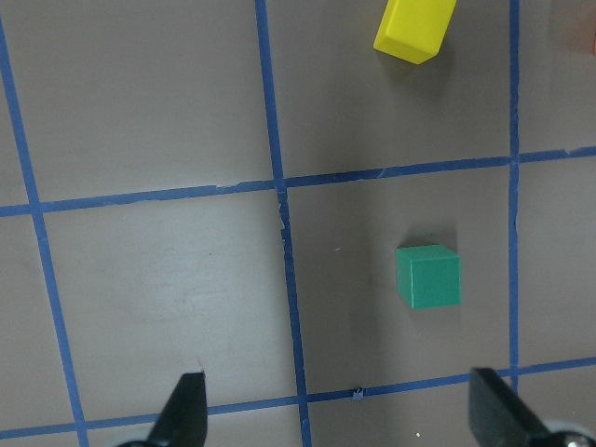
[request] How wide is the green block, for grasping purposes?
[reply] 6.2 cm
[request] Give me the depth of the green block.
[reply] 40.5 cm
